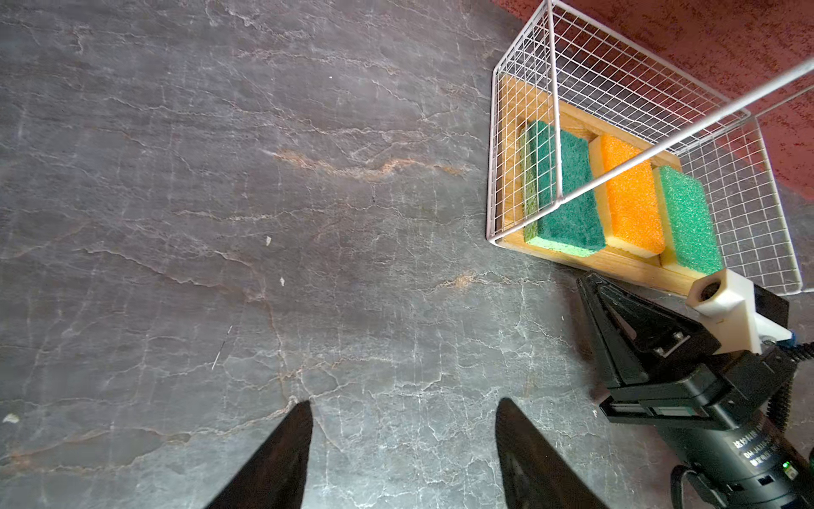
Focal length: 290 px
Compared with the jaws, the orange sponge at column 625, row 195 is off to the right.
The side of the gripper that the green sponge at column 566, row 230 is on is the right.
The green sponge at column 566, row 230 lies ahead of the gripper tips, along the gripper axis, by 0.17 m.
